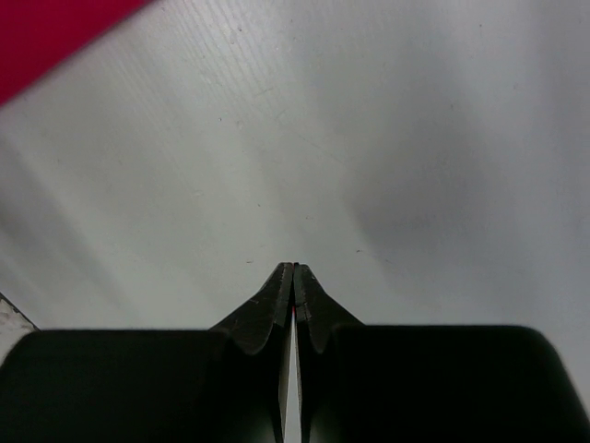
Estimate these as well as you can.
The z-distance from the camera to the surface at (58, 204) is 0.23m.
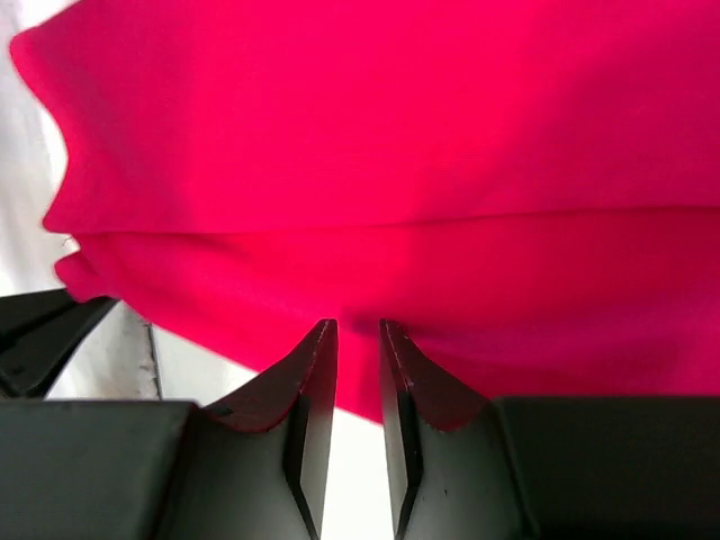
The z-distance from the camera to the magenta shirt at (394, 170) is 0.14m.
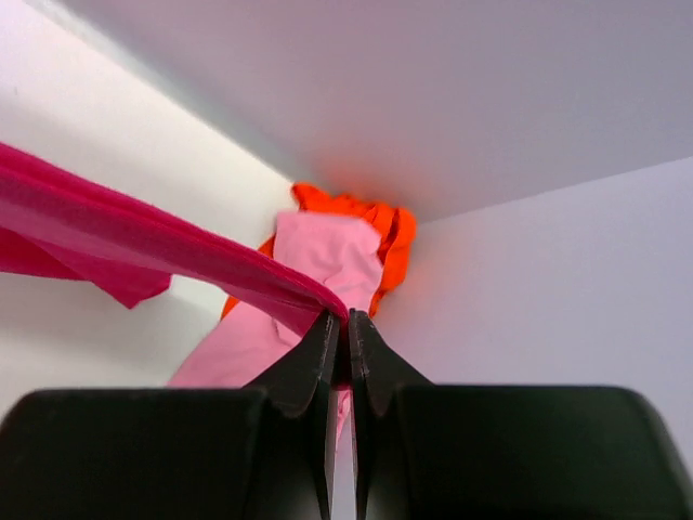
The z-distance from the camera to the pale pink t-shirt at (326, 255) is 0.53m.
